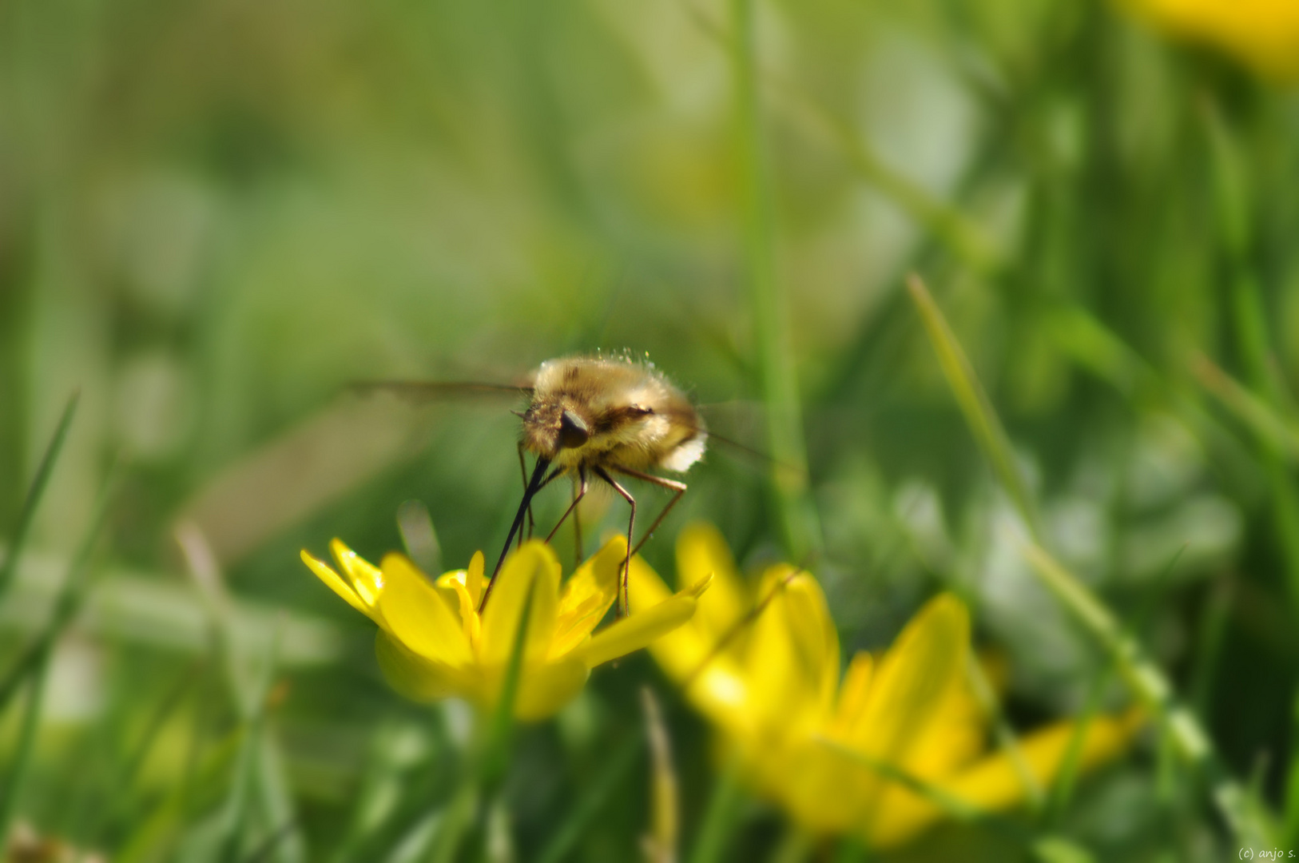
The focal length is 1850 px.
> Estimate how far from the lens the yellow flower at (852, 713) is.
A. 10.3 cm B. 107.0 cm C. 22.5 cm D. 49.1 cm
A
> What's the camera's distance to the green grass blade at (1156, 697)?
A. 10.4 cm B. 5.0 cm
A
> Is the bee fly at less than 20 cm from the camera?
A. No B. Yes
B
> Camera-wise, the spot at (819, 429) or the spot at (624, 413), which is closer?
A. the spot at (624, 413) B. the spot at (819, 429)
A
> Depth of the spot at (955, 483) from the viewer?
A. 7.3 cm B. 13.4 cm C. 3.9 cm
B
> i need the depth for the spot at (1269, 54)
A. 7.1 cm B. 14.2 cm C. 28.4 cm
B
